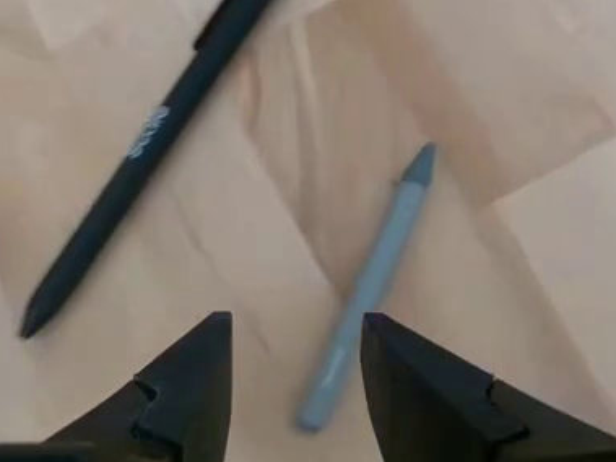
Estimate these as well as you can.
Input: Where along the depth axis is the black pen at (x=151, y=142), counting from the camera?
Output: 157 millimetres
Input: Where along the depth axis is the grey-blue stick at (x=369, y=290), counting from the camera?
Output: 149 millimetres
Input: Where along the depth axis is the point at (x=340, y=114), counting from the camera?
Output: 162 millimetres
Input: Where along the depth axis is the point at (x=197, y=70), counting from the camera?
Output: 160 millimetres
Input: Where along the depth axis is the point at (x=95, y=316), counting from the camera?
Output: 155 millimetres
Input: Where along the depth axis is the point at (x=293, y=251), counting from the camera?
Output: 156 millimetres
